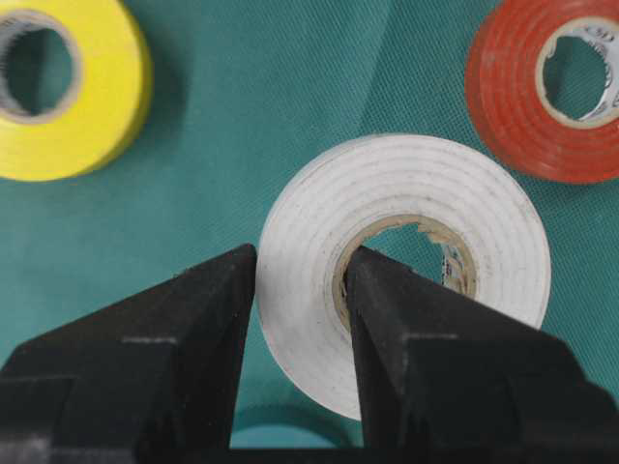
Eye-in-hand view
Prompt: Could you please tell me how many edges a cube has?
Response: Twelve edges

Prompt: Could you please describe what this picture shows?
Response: A dark two-fingered gripper is at a white roll of tape, with a yellow roll, a red roll and part of a teal rounded object around it on a green surface.

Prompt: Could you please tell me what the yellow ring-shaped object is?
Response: A roll of yellow tape

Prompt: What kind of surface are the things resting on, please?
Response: They are resting on a dark green, fabric-like surface.

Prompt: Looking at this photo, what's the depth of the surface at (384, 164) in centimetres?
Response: 15 cm

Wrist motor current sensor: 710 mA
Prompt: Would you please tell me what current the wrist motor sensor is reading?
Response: The wrist motor current sensor reads 710 mA.

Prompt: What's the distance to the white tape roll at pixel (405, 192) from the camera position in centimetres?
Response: 15 cm

